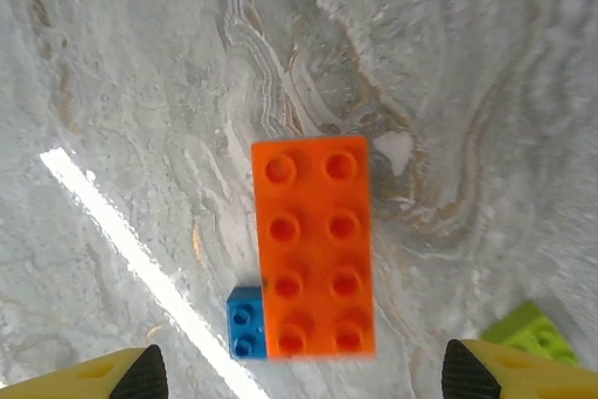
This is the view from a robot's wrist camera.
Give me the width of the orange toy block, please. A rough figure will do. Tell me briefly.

Looks like 3 cm.

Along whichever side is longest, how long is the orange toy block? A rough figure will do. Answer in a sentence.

I'd say 6 cm.

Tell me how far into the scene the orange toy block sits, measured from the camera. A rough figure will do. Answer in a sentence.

That's 13 cm.

